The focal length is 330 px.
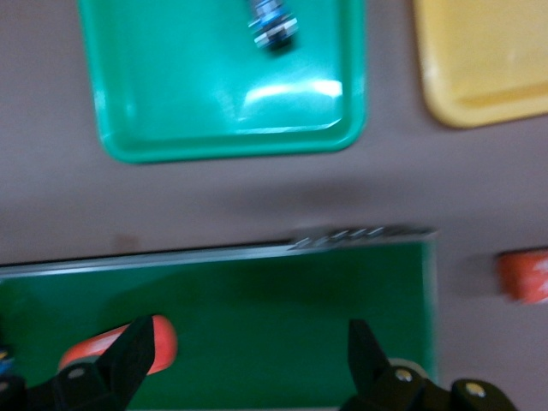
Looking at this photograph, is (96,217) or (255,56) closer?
(255,56)

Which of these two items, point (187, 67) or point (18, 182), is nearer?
point (187, 67)

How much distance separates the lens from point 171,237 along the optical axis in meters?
0.36

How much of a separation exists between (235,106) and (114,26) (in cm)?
14.3

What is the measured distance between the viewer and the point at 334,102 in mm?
310

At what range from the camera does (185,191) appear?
347 millimetres

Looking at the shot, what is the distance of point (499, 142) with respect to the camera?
30.1cm

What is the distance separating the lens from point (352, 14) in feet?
0.92

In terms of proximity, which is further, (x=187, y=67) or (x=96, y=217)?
(x=96, y=217)

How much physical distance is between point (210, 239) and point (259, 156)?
0.338 ft

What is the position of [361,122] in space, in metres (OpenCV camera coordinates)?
(0.076, -0.075, 0.294)

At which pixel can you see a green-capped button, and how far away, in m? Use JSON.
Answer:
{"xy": [271, 21], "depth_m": 0.272}

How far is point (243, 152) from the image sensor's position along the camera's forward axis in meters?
0.31

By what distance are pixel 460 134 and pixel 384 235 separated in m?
0.12

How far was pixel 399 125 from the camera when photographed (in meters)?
0.31

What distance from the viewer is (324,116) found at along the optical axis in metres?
0.31

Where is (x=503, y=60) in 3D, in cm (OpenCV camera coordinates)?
(20.0, -12.9, 28.8)

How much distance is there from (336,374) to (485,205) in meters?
0.21

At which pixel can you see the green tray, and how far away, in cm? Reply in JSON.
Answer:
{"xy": [170, 95], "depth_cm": 32.8}
